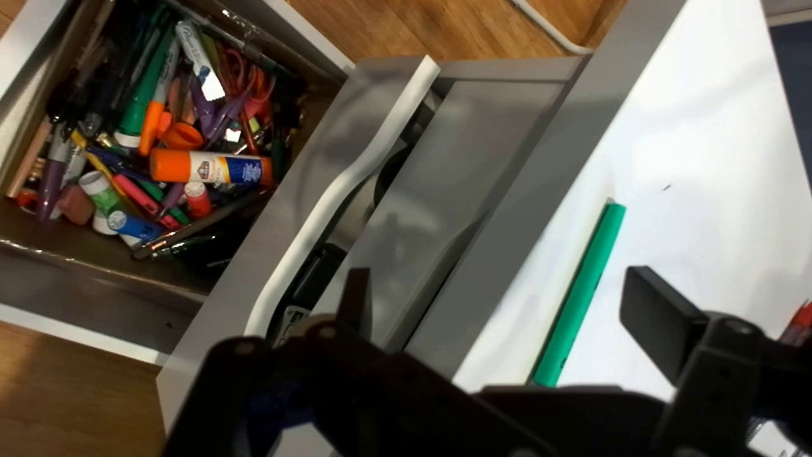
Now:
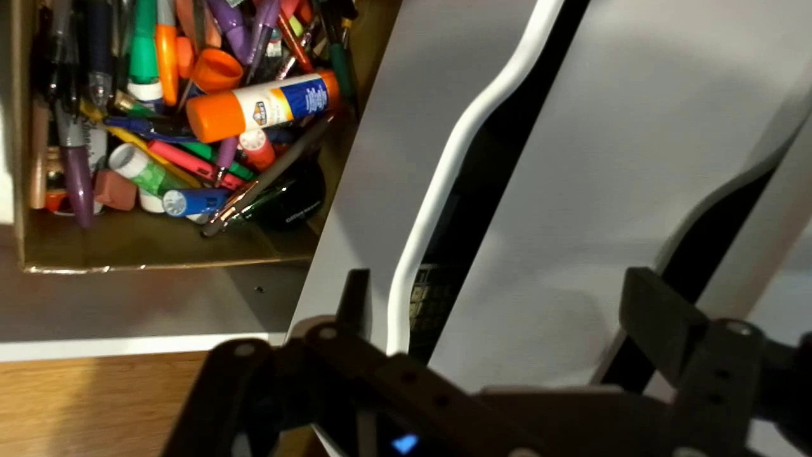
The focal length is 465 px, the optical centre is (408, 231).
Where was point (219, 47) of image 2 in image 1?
[191, 124]
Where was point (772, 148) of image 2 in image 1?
[482, 205]
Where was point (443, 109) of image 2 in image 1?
[324, 179]
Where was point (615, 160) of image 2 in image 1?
[415, 217]
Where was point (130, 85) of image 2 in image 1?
[117, 133]
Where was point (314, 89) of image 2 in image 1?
[252, 165]
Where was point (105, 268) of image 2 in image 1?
[40, 250]
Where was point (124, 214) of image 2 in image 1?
[76, 228]
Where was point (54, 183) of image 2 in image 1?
[30, 184]
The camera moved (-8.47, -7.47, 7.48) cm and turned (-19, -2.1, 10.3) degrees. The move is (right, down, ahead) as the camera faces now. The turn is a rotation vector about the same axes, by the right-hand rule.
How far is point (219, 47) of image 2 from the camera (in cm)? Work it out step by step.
Match in image 1: (191, 124)
Lens distortion: small
Without the rotation = (191, 124) rotated by (19, 2.1, -10.3) degrees = (153, -7)
Shift in x = 153 - 219 = -66 px
Pixels from centre = 153 - 408 = -255 px
Depth = (focal length · move right - pixels from centre · move ahead) / shift = (465 · (-8.47) - (-255) · 7.48) / (-66) = (-3938.55 - (-1907.4)) / (-66) = -2031.15 / (-66) = 30.8 cm
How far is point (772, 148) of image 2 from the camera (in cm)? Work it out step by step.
Match in image 1: (482, 205)
Lens distortion: small
Without the rotation = (482, 205) rotated by (19, 2.1, -10.3) degrees = (485, 25)
Shift in x = 485 - 772 = -287 px
Pixels from centre = 485 - 408 = 77 px
Depth = (focal length · move right - pixels from centre · move ahead) / shift = (465 · (-8.47) - 77 · 7.48) / (-287) = (-3938.55 - 575.96) / (-287) = -4514.51 / (-287) = 15.7 cm
